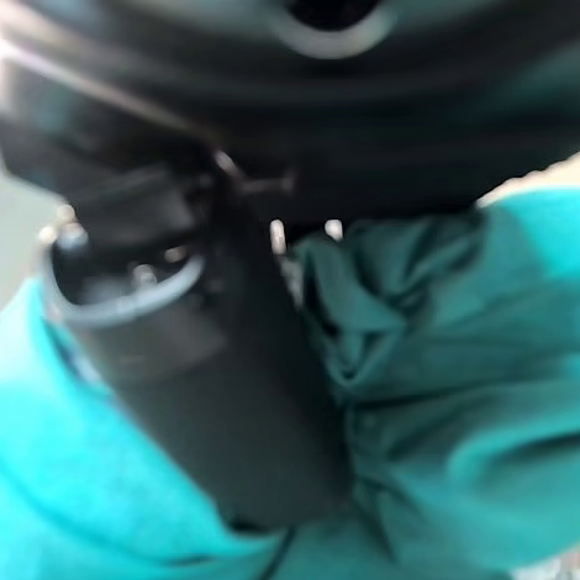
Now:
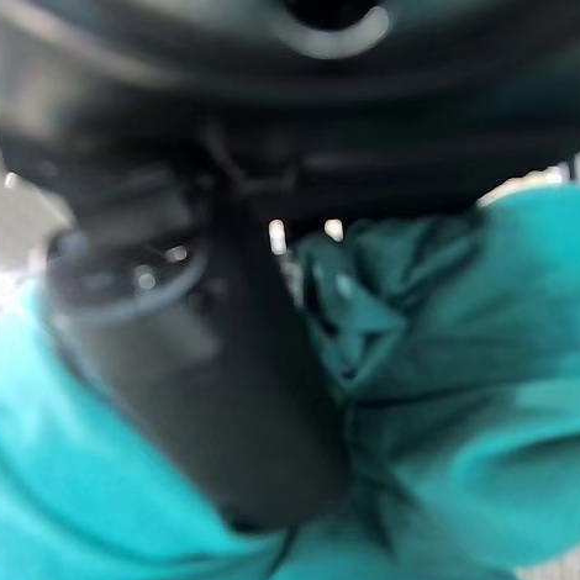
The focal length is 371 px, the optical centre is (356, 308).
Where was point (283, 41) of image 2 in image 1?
on the gripper
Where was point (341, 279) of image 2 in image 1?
moved
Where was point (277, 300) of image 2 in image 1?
on the gripper
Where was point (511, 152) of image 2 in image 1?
on the gripper
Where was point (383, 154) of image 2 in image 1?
on the gripper
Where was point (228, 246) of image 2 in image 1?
on the gripper
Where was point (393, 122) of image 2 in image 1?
on the gripper
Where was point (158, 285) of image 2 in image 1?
moved
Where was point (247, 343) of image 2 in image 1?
on the gripper
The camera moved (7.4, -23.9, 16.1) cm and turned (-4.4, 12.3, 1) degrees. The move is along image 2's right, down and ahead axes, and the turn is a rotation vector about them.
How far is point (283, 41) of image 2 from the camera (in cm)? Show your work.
Match in image 1: it moves with the camera, so can't triangulate
Depth ≈ 5.4 cm
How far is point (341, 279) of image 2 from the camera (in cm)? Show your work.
Match in image 1: it moved, so can't triangulate
Depth ≈ 10.2 cm
